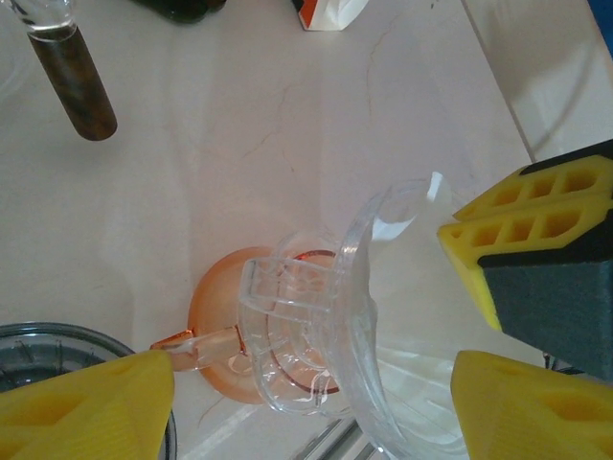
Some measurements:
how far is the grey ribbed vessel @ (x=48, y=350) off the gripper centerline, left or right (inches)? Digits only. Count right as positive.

-4.0

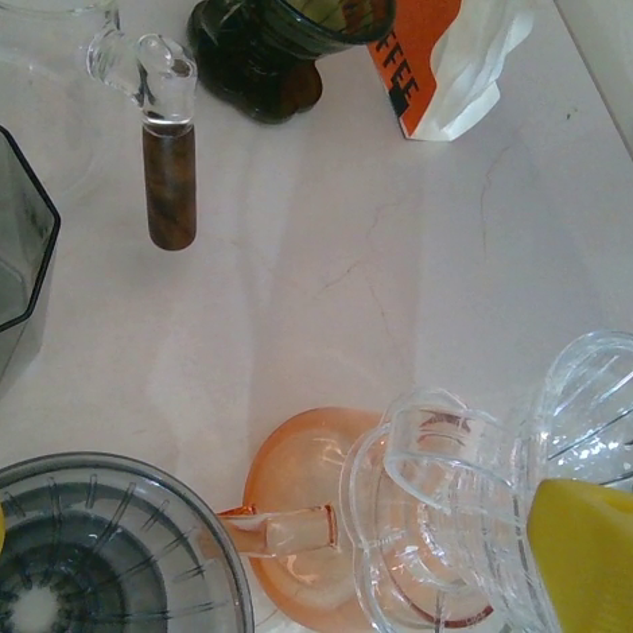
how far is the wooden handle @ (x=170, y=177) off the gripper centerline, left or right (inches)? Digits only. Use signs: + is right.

-1.5

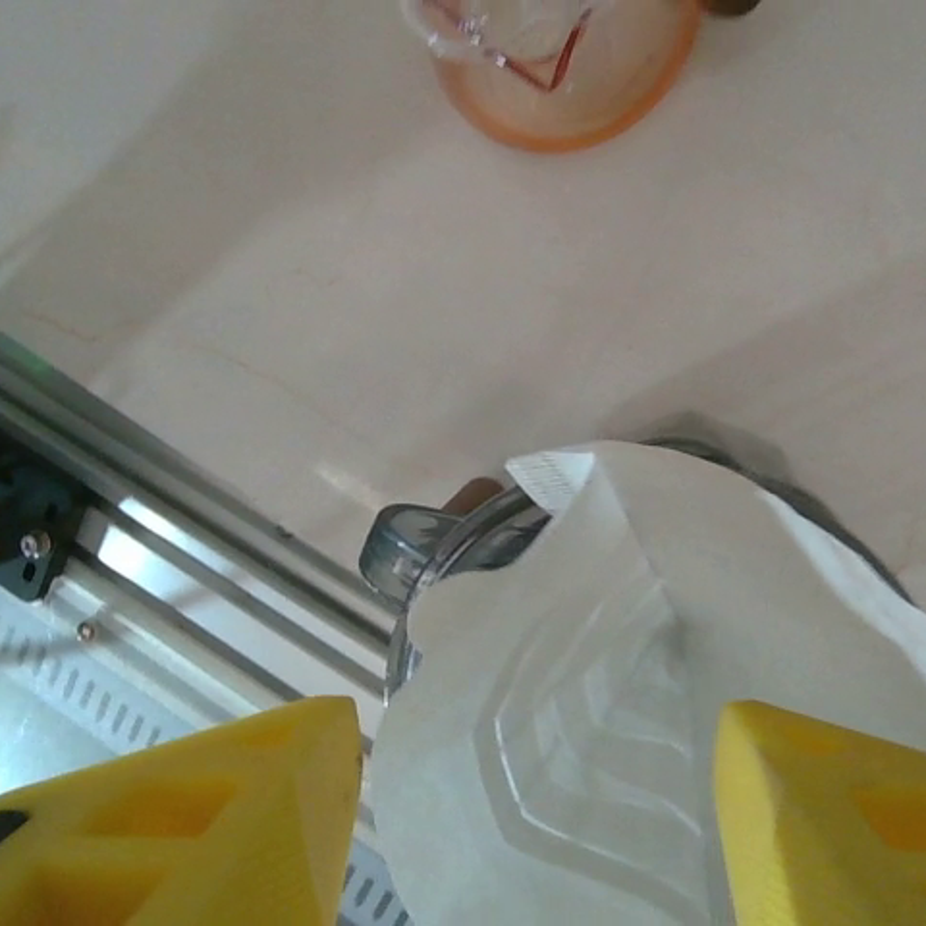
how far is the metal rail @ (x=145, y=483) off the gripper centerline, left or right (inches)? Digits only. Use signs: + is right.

-7.5

